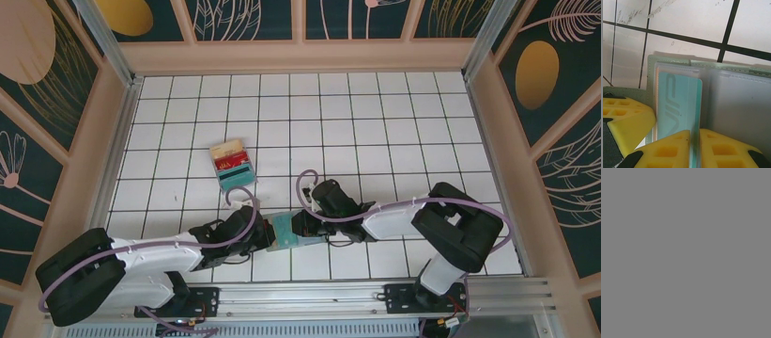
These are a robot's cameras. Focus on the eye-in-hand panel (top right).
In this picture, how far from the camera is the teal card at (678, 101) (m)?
0.104 meters
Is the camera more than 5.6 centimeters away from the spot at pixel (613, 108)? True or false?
true
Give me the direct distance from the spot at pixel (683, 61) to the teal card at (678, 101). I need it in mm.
32 millimeters
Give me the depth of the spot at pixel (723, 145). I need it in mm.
69 millimeters
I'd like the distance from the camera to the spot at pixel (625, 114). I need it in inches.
4.6 inches
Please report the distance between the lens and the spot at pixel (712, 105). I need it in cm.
8.7 centimeters
